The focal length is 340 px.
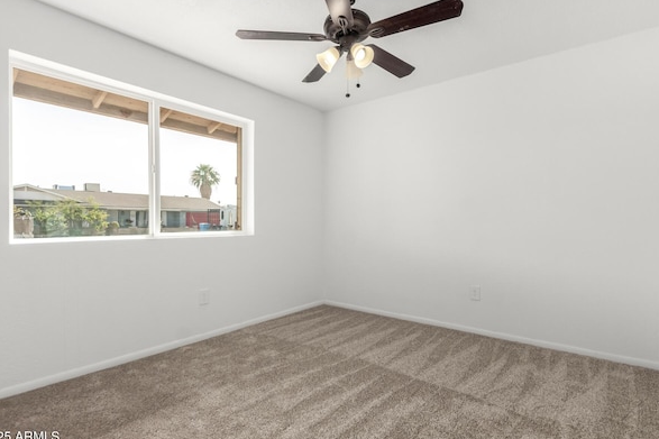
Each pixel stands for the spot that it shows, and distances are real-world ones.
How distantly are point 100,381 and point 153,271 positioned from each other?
0.82 meters

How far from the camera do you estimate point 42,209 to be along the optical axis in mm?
2370

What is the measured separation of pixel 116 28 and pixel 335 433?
3013mm

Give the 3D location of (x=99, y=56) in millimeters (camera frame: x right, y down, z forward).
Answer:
(-1637, -1159, 2471)

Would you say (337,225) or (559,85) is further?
(337,225)

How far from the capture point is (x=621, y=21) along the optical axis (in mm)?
2284

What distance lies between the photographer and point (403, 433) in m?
1.69

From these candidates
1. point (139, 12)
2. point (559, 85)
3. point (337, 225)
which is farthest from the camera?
point (337, 225)

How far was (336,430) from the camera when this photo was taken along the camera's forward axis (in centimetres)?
172

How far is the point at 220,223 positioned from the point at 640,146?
11.7ft

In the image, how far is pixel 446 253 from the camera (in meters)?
3.37

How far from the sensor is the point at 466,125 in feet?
10.6

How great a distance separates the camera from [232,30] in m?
2.50

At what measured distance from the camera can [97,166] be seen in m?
2.62

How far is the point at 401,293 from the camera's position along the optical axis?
3.69 m

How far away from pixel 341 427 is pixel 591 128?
2779mm

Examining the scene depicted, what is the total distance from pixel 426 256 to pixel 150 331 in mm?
2585

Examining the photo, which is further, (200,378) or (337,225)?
(337,225)

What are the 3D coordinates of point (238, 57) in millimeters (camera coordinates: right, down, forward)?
(-769, -1371, 2908)

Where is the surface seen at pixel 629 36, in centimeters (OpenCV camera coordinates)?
(220, -134, 243)

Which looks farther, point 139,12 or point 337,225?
point 337,225

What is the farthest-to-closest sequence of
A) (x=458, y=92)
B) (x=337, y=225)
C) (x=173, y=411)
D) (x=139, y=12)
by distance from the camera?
1. (x=337, y=225)
2. (x=458, y=92)
3. (x=139, y=12)
4. (x=173, y=411)

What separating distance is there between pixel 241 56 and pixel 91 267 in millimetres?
1997
